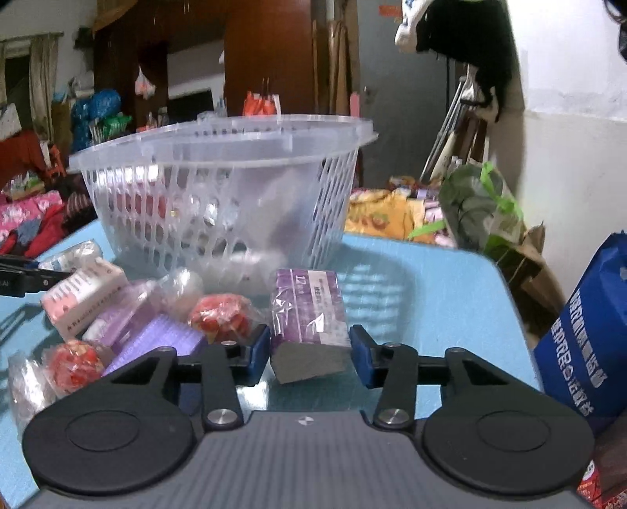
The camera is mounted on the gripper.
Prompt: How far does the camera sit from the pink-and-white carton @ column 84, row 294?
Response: 15.7 cm.

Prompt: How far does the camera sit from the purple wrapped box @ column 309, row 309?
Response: 13.9 cm.

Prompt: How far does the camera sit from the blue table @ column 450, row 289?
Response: 24.0 cm.

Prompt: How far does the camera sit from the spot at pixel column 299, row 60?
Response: 191.2 cm.

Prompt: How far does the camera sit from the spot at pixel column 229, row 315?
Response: 16.4 cm.

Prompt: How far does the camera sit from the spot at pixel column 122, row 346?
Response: 14.8 cm.

